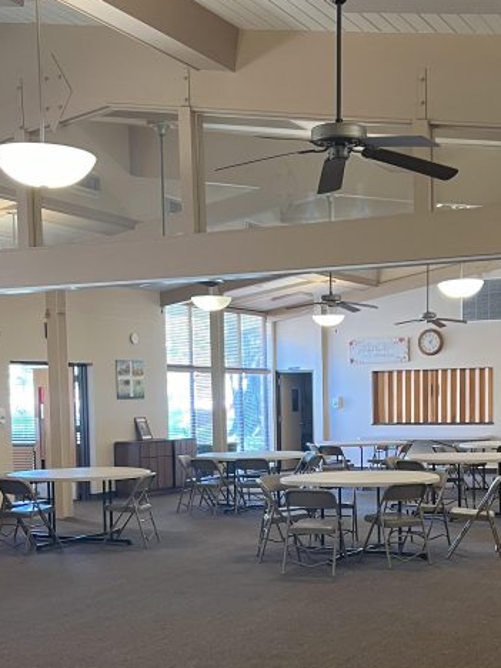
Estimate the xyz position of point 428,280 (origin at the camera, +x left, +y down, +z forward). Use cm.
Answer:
(-293, -85, 1560)

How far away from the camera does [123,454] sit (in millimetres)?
14017

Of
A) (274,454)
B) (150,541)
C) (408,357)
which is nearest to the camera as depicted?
(150,541)

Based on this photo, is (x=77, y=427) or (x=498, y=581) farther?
(x=77, y=427)

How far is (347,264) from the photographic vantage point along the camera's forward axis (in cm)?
685

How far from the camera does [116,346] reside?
46.8ft

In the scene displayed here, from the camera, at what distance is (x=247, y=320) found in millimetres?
17639

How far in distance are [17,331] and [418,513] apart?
6955mm

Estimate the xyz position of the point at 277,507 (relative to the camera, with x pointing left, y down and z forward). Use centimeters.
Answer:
(-23, 151, 812)

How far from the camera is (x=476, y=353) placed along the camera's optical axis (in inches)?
641

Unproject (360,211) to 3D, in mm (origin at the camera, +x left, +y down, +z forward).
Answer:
(-1388, -1503, 12125)

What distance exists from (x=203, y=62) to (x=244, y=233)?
1.20 metres

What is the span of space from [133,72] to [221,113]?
33.2 inches

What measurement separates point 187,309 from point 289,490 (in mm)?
8262

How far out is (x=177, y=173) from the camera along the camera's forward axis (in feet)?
37.7

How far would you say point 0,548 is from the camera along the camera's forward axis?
9290 mm

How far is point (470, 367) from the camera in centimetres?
1633

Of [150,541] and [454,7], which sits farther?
[150,541]

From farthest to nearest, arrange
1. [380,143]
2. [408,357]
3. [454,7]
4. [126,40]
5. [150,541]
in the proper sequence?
1. [408,357]
2. [150,541]
3. [126,40]
4. [454,7]
5. [380,143]

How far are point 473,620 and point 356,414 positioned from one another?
467 inches

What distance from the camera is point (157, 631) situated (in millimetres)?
5625

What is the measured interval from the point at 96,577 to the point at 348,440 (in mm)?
10355

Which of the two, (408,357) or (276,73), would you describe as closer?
(276,73)
